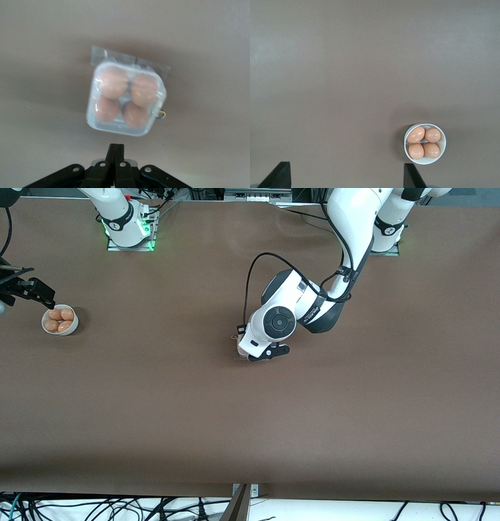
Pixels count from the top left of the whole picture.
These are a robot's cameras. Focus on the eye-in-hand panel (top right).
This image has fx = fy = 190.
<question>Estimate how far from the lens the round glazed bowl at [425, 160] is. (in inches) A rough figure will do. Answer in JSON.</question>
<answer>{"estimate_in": 21}</answer>
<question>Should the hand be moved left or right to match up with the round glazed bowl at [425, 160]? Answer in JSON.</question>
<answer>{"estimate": "right"}</answer>
